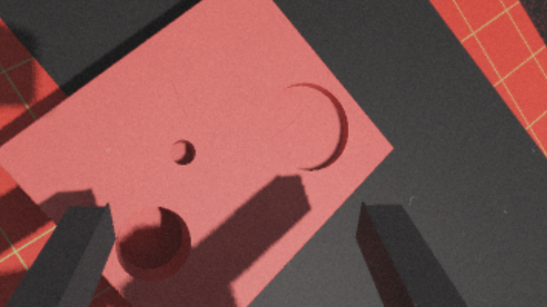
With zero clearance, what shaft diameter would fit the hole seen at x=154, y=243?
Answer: 3cm
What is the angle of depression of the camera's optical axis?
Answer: 68 deg
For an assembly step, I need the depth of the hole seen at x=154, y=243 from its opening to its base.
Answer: 3cm
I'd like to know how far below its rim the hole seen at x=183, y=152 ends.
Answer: 1cm
